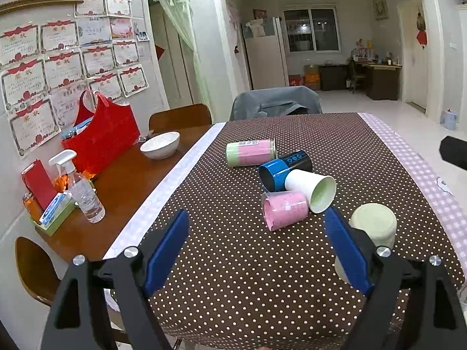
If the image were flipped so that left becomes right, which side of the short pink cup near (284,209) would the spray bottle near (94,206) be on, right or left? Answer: right
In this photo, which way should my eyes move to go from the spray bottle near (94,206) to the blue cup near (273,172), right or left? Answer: right
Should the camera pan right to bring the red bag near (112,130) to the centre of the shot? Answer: no
